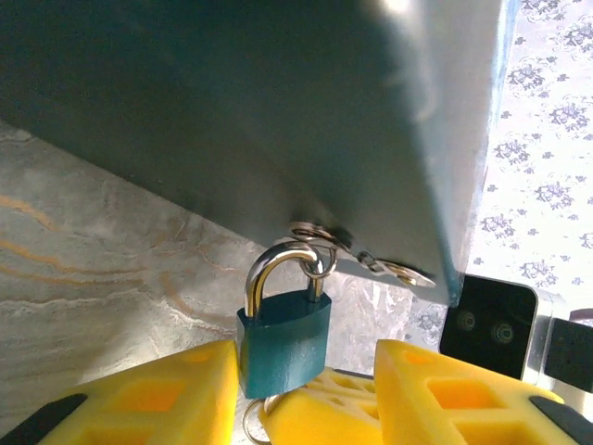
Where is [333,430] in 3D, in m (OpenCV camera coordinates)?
(0.009, 0.057, 0.099)

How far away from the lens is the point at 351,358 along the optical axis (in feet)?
0.980

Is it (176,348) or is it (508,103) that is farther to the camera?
(508,103)

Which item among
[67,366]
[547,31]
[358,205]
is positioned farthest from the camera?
[547,31]

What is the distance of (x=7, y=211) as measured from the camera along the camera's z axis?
0.067 m

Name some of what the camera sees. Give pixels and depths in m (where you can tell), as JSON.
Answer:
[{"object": "box", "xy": [278, 111]}, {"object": "padlock", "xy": [283, 338], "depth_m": 0.089}]

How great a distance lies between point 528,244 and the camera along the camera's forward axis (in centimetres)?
54.1

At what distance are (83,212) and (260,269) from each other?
4.1cm

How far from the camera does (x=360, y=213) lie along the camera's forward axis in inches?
2.58

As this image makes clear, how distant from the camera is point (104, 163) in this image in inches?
3.05

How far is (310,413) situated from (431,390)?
0.047m

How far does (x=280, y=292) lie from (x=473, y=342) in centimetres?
8.8

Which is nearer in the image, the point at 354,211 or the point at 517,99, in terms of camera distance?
the point at 354,211

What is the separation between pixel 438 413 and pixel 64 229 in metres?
0.081

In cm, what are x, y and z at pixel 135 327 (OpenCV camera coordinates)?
(-4.5, 2.8, 9.8)

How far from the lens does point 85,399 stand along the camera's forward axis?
0.063 metres

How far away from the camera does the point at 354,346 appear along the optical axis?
0.301 metres

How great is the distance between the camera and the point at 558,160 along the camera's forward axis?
0.530 metres
